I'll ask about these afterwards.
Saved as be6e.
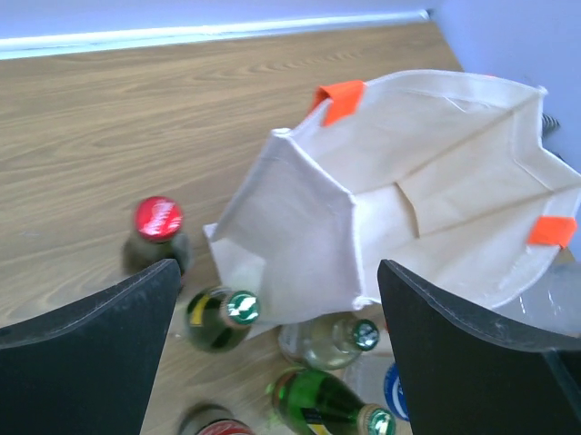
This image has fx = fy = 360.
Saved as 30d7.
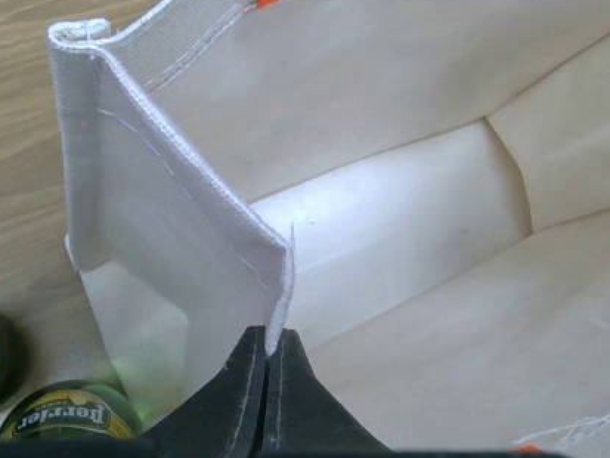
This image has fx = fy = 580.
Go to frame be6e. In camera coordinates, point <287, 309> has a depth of 0.32 meters.
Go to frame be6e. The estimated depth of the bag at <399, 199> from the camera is 0.59 meters.
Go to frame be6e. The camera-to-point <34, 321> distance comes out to 0.08 meters.
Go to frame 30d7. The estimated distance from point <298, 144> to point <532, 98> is 0.18 meters.
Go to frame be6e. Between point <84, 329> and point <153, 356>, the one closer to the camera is point <84, 329>.
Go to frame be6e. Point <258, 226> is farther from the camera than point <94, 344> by 0.27 meters.
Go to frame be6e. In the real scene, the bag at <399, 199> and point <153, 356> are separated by 0.53 meters, point to point.
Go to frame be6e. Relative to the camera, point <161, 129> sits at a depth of 0.49 meters.
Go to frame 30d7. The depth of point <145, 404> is 0.33 meters.
